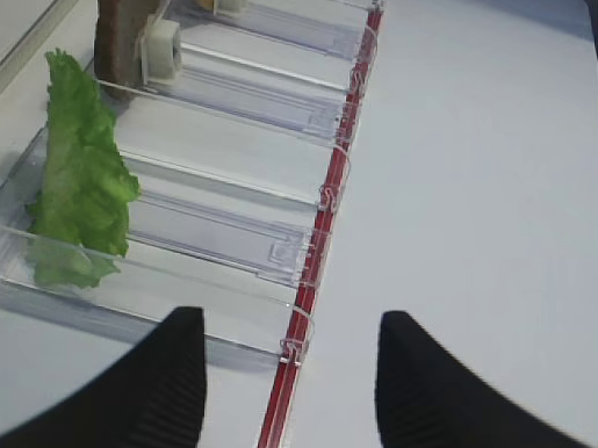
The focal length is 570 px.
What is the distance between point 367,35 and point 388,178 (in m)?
0.156

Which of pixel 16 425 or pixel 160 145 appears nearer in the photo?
pixel 16 425

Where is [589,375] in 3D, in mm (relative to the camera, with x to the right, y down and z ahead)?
(162, 84, 319)

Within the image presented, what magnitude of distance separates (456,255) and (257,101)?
0.177 metres

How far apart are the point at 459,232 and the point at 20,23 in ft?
1.131

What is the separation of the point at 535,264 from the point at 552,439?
31.1 centimetres

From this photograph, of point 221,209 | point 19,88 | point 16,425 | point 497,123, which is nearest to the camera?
point 16,425

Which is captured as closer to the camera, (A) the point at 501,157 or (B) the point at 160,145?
(B) the point at 160,145

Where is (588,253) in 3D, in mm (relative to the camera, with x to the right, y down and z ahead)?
(188, 19, 371)

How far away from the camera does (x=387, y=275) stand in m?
0.338

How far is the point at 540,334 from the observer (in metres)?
0.330

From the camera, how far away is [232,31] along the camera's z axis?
17.74 inches

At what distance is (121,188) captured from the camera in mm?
251

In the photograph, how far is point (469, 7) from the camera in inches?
20.46

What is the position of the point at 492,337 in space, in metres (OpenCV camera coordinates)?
(0.110, 0.064, 0.324)

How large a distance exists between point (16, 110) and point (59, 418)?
34.9 cm

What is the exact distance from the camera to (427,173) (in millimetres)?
392

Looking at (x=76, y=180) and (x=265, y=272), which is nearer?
(x=76, y=180)

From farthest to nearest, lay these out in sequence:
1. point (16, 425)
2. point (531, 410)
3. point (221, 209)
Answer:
point (221, 209)
point (531, 410)
point (16, 425)

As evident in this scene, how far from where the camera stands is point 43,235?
289 millimetres

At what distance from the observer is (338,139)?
398mm

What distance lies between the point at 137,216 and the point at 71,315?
7.0 centimetres

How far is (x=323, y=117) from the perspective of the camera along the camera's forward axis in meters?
0.409
